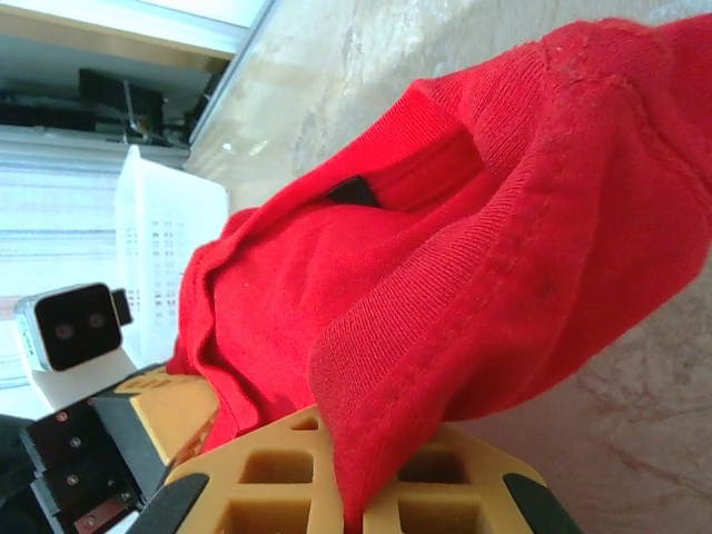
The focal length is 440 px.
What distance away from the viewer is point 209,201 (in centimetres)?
45.7

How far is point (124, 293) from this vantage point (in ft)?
0.901

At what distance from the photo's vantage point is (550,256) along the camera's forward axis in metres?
0.062

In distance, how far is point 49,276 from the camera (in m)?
0.696

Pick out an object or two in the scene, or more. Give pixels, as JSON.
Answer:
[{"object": "ribbed red hem", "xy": [445, 245]}]

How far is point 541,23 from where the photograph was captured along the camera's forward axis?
6.54 inches

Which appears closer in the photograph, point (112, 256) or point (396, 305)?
point (396, 305)

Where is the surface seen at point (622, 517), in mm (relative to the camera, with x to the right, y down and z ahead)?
(90, 85, 146)

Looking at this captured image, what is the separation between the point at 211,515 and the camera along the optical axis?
0.054 m

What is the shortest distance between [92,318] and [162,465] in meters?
0.100

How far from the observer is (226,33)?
58.2 cm

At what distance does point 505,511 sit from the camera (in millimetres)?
56

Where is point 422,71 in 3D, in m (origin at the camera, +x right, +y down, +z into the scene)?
(0.036, -0.099, 0.225)

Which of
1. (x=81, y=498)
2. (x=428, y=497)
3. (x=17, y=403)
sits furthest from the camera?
(x=17, y=403)

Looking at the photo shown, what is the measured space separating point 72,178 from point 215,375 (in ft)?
2.287

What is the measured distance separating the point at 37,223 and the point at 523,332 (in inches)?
32.52

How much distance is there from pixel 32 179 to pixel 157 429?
68.5 cm

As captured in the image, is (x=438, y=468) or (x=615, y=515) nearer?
(x=438, y=468)
